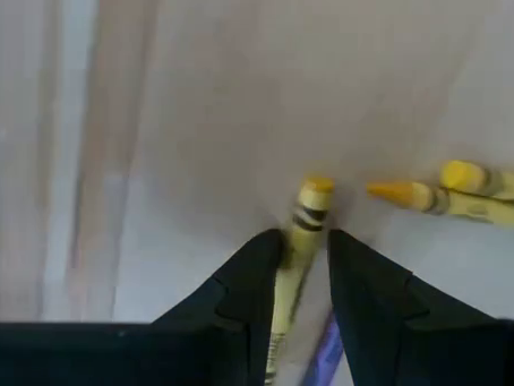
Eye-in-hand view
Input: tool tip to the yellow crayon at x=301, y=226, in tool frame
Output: Roughly 0.0 in left, 0.4 in up and 0.2 in back.
